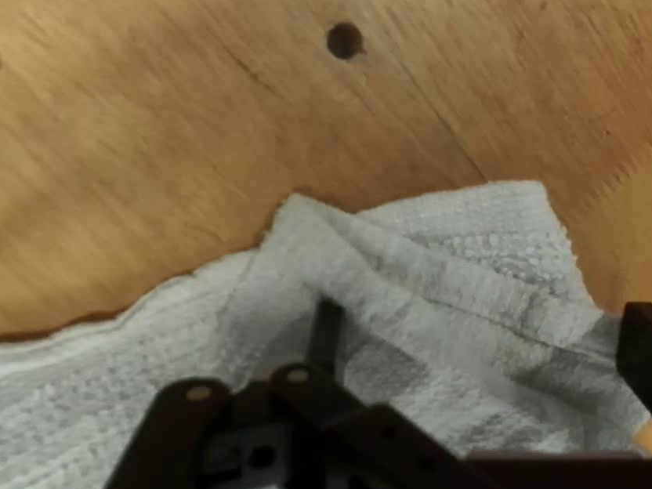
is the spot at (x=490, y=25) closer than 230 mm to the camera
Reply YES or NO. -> YES
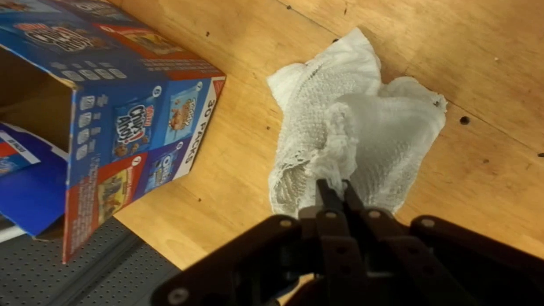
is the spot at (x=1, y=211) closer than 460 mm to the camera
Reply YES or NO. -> YES
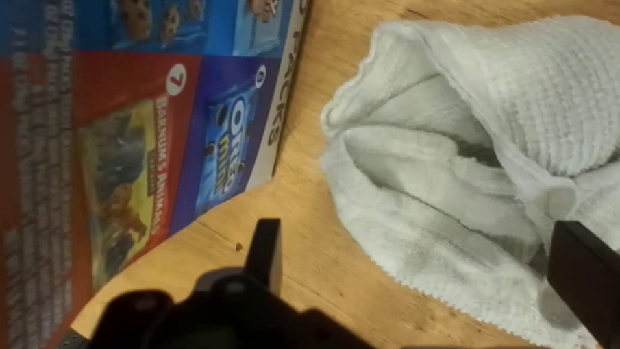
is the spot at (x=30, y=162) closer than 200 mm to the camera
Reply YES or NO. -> YES
